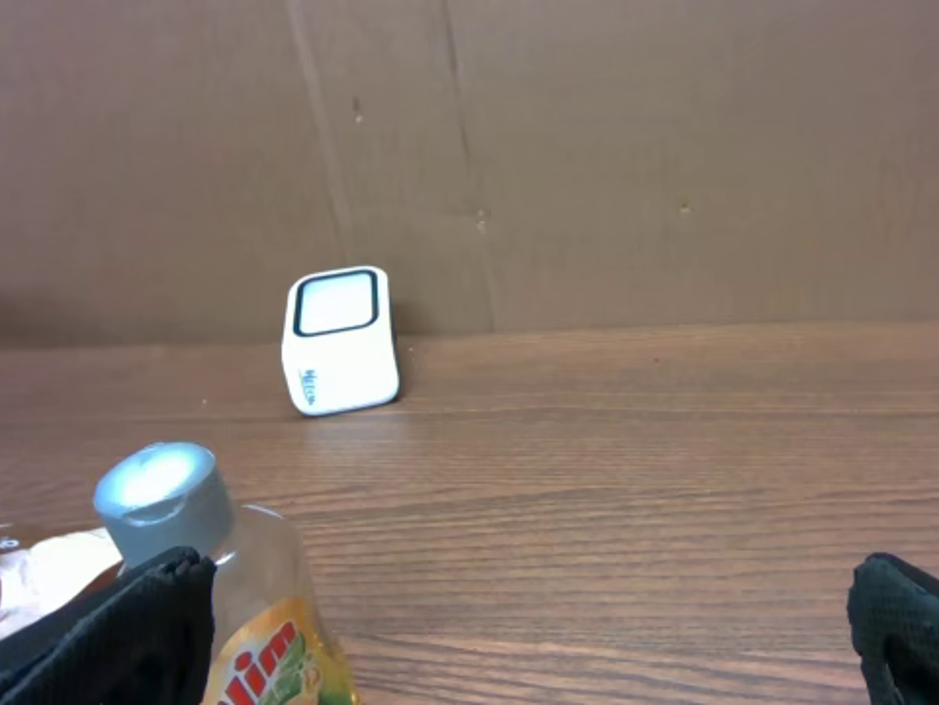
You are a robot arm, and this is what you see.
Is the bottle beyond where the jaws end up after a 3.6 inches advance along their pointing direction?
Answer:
No.
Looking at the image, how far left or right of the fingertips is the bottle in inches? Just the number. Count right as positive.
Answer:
-4.1
